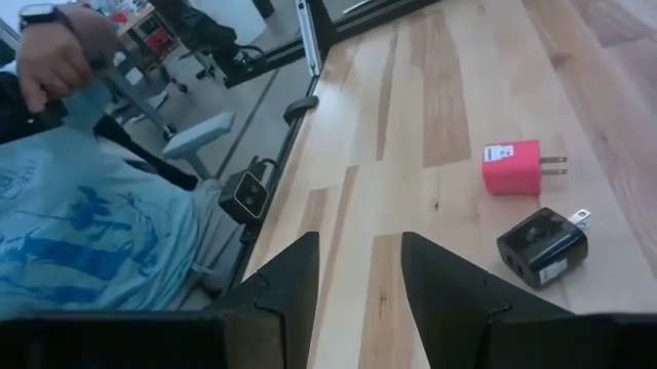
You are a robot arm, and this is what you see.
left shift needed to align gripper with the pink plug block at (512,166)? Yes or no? no
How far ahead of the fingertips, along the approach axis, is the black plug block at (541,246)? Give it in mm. 77
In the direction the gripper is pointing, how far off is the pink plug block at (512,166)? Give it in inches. 5.5
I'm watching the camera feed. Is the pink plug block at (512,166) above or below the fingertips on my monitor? above
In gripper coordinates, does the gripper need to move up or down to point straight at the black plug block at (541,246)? down
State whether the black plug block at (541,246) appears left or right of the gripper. right
